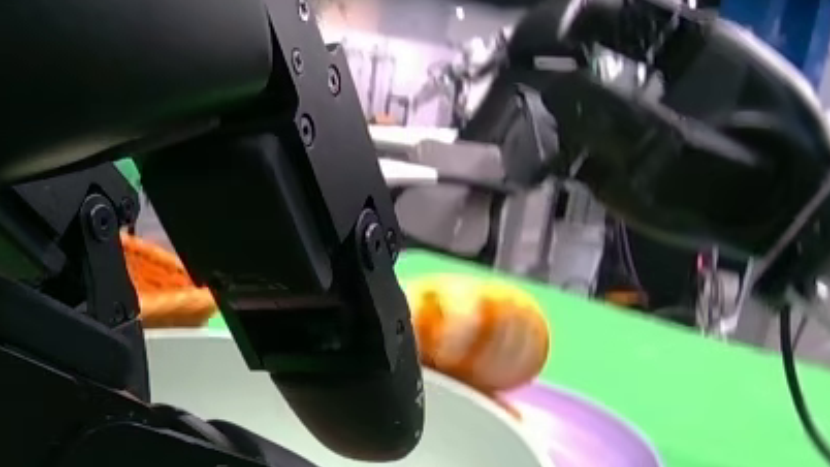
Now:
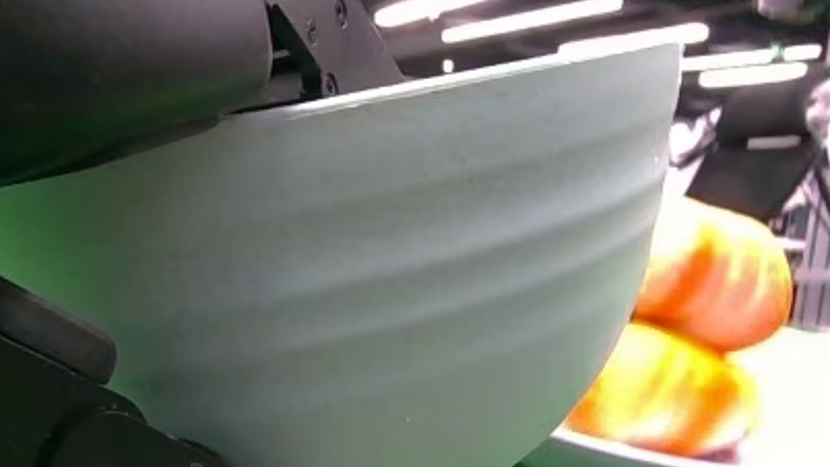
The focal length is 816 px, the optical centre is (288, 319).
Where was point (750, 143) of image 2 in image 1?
[536, 62]
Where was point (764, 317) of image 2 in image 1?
[532, 363]
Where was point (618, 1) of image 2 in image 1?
out of view
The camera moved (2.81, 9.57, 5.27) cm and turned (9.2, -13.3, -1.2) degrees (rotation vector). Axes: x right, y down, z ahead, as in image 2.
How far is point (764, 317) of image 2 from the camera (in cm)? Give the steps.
Match in image 1: (532, 363)
Lens distortion: small
Corrected for the turn = (532, 363) rotated by (-9.2, 13.3, 1.2) degrees = (765, 517)
Parallax in y = 517 - 317 = 200 px
Pixels from centre = 517 - 319 = 198 px
Depth = (focal length * move down - pixels from centre * move ahead) / parallax = (816 * 9.57 - 198 * 5.27) / 200 = (7809.12 - 1043.46) / 200 = 6765.66 / 200 = 33.8 cm
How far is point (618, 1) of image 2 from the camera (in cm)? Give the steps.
Match in image 1: out of view, so can't triangulate
Estimated depth ~ 512.4 cm
